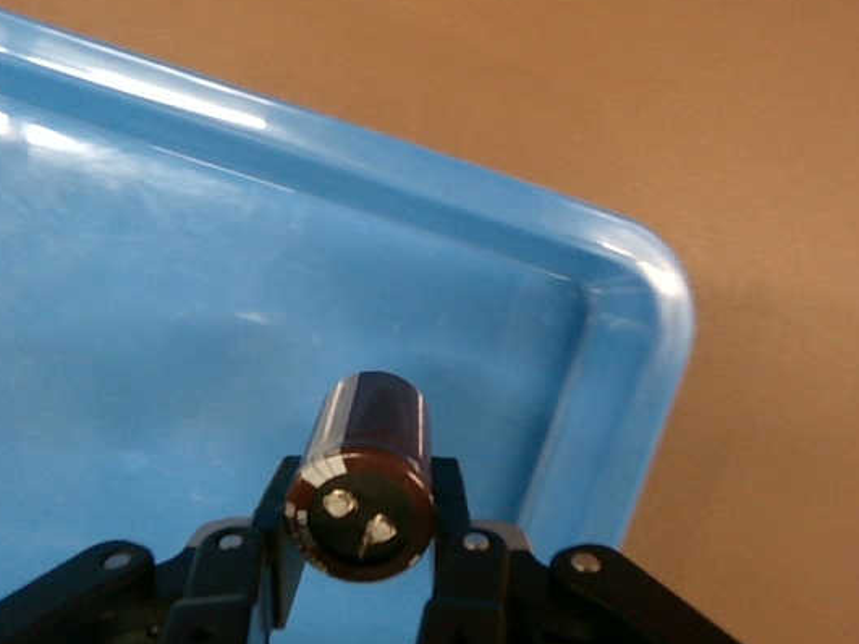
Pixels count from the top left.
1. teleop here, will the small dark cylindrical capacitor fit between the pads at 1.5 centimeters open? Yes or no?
No
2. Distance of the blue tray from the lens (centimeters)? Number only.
21.4
